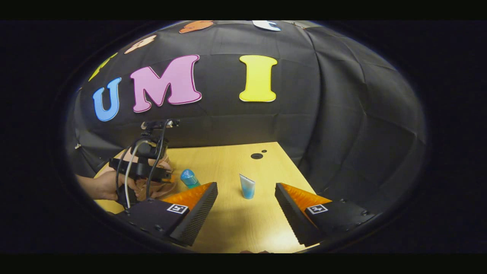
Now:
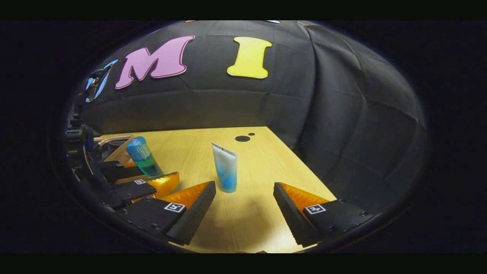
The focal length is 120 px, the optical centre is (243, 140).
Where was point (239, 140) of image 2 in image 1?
[254, 158]
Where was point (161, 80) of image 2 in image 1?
[180, 106]
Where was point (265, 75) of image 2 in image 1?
[274, 98]
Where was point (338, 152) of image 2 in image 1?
[340, 162]
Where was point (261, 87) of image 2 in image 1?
[271, 109]
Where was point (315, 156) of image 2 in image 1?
[320, 165]
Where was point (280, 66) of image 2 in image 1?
[287, 84]
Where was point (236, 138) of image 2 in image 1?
[251, 156]
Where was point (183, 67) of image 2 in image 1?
[199, 95]
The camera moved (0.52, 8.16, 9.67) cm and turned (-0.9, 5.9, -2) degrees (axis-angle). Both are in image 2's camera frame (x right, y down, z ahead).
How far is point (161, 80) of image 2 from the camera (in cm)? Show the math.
In image 1: (180, 106)
Lens distortion: too large to triangulate
Estimated depth ≈ 33.3 cm
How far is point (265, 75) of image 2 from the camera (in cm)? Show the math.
In image 1: (274, 98)
Lens distortion: too large to triangulate
Estimated depth ≈ 43.3 cm
